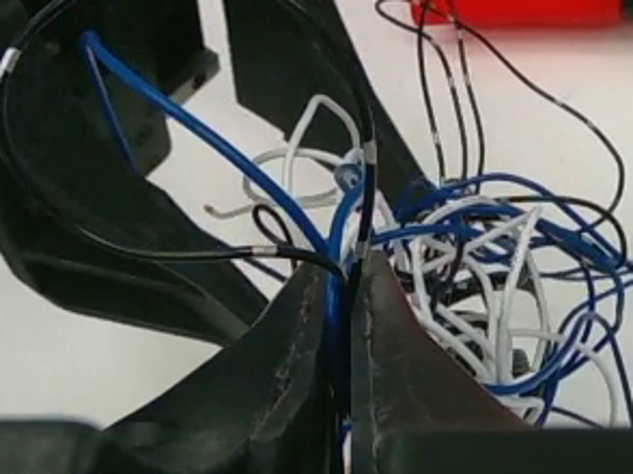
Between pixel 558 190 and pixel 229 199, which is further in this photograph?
pixel 229 199

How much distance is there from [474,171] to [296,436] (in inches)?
15.38

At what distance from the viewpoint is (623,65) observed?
450mm

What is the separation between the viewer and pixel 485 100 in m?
0.474

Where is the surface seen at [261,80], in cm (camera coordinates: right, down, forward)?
(-1.6, -4.6, 25.1)

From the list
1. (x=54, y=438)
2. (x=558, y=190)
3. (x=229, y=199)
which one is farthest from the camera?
(x=229, y=199)

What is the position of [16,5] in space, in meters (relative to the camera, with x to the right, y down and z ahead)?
(-0.062, -0.048, 0.177)

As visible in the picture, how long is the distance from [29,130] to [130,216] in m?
0.031

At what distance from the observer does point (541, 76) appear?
46.7 centimetres

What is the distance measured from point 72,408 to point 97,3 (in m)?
0.317

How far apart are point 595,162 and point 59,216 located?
0.307 m

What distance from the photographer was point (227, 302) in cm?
21.6

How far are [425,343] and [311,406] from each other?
0.065ft

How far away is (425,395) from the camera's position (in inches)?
3.35

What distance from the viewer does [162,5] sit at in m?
0.226

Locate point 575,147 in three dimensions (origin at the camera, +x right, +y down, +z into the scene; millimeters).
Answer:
(136, -47, 436)

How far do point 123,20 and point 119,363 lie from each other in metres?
0.296

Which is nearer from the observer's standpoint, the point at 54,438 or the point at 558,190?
the point at 54,438

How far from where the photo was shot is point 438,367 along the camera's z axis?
9.3cm

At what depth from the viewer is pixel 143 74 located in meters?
0.235

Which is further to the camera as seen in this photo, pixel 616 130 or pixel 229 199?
pixel 229 199

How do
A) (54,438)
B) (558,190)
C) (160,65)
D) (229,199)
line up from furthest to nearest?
1. (229,199)
2. (558,190)
3. (160,65)
4. (54,438)

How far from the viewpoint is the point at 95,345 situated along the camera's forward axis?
0.490 m
